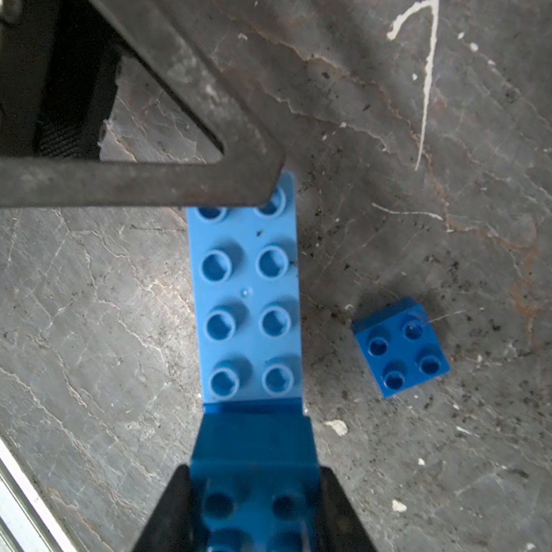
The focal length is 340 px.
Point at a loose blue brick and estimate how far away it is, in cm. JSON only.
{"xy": [401, 348], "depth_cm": 15.2}
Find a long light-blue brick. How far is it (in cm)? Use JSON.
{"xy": [247, 300], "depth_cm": 10.0}
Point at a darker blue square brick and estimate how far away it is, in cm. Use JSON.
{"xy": [255, 443], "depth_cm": 9.1}
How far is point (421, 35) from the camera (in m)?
0.149
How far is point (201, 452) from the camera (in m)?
0.089
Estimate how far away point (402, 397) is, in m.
0.175
